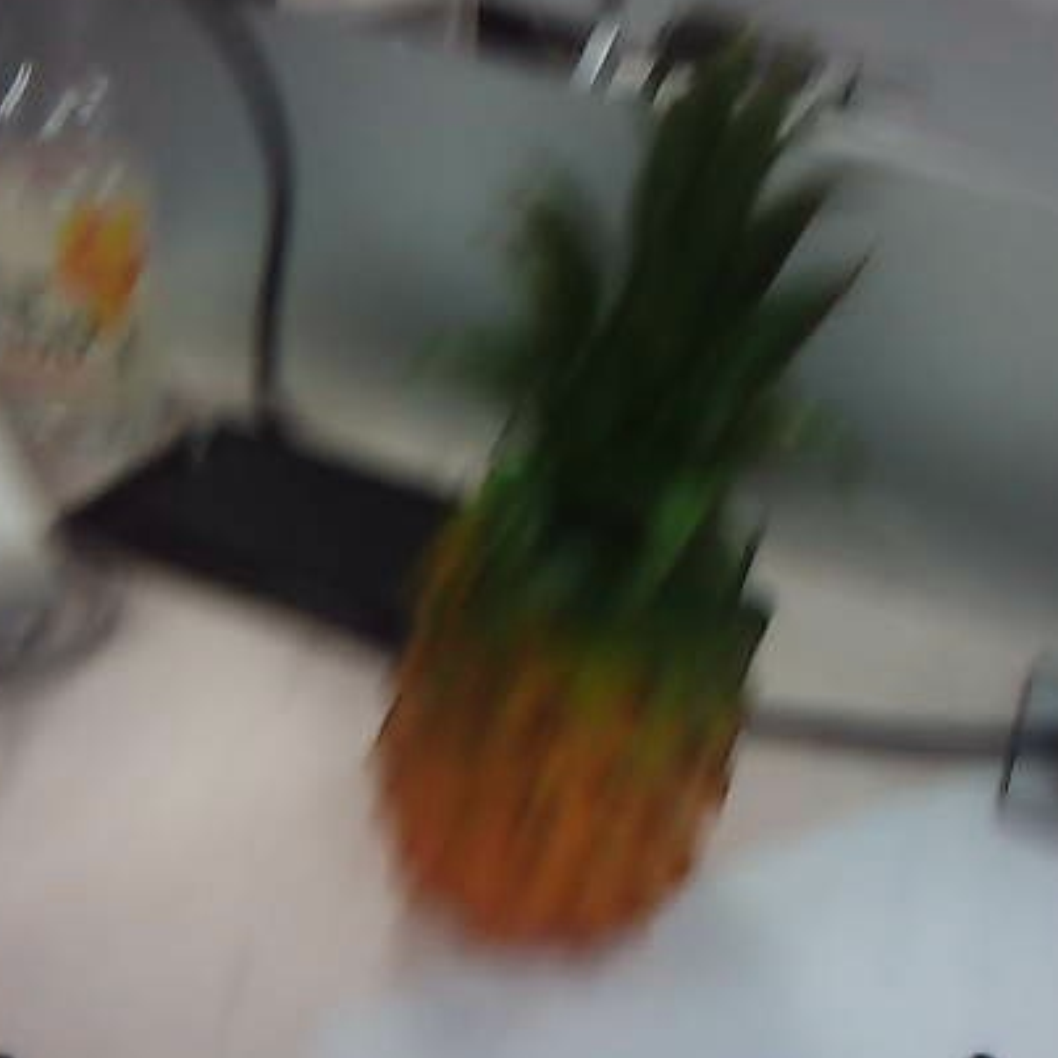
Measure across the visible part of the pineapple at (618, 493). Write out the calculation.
Real span ~ 21.7 cm
Edge pixels: (506, 942), (729, 50)
Apparent span = sqrt((729 - 506)**2 + (942 - 50)**2) = 919 px
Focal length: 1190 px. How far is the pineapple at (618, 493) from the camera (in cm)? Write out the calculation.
Distance from the camera = focal length * real span / apparent span = 1190 * 21.7 / 919 = 28.1 cm
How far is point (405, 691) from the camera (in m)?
0.301
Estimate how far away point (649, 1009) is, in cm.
32.3
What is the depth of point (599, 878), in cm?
29.4
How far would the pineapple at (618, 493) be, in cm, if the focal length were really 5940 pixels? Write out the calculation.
Distance from the camera = focal length * real span / apparent span = 5940 * 21.7 / 919 = 140.3 cm
